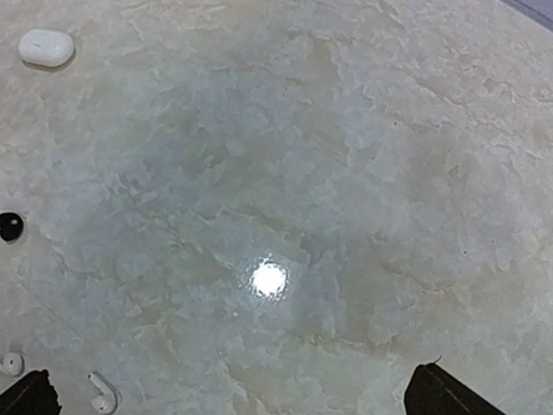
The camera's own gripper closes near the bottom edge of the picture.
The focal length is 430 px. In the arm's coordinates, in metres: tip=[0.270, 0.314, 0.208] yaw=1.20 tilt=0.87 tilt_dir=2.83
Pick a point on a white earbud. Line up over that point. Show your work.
White earbud: pixel (10, 365)
Spot straight below the gripper: (253, 377)
Offset right in the image ≈ -0.185 m
Offset up in the image ≈ -0.001 m
Image right, in the arm's axes = (cos(yaw), sin(yaw)) = (cos(1.20), sin(1.20)) = (0.362, 0.932)
Image up, in the arm's axes = (-sin(yaw), cos(yaw)) = (-0.932, 0.362)
Move = offset right * image right + offset up * image up = -0.185 * (0.362, 0.932) + (-0.001) * (-0.932, 0.362) = (-0.066, -0.173) m
Goal = tip + move = (0.270, 0.314) + (-0.066, -0.173) = (0.204, 0.141) m
Distance to move = sqrt((-0.066)^2 + (-0.173)^2) = 0.185 m
Already lined up (within 0.02 m)? 0.185 >= 0.02, so no
